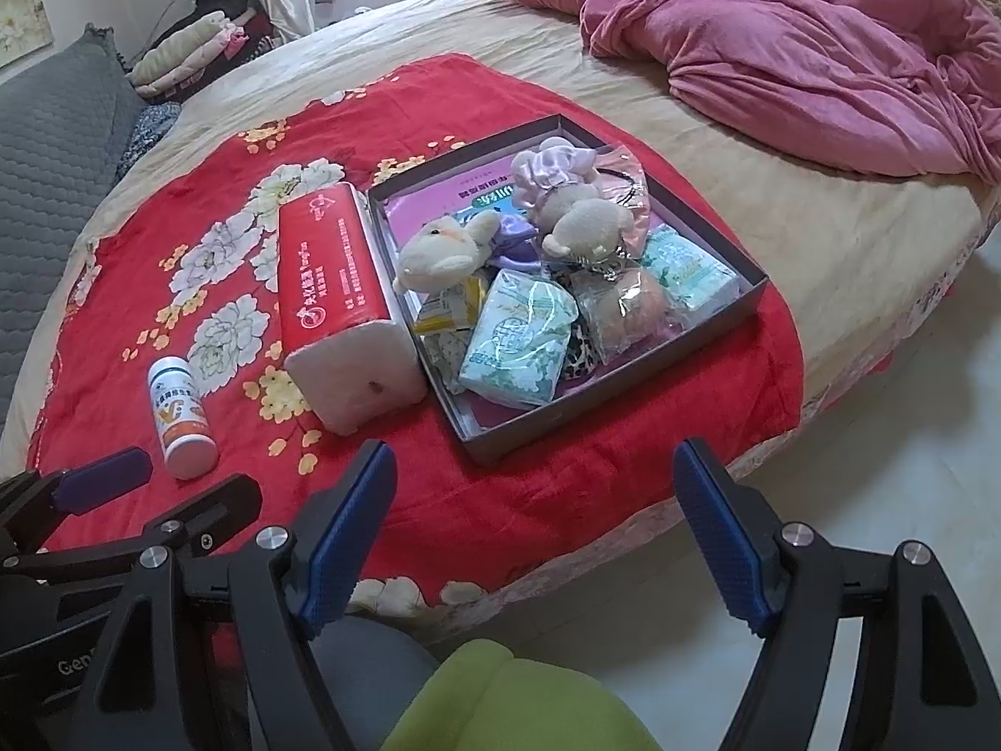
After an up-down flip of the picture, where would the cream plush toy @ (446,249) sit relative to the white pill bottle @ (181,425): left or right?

Right.

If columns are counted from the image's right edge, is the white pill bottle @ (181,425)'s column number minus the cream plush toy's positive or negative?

Positive.

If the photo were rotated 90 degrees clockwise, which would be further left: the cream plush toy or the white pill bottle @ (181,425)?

The white pill bottle.

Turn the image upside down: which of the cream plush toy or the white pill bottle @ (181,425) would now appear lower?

The cream plush toy.

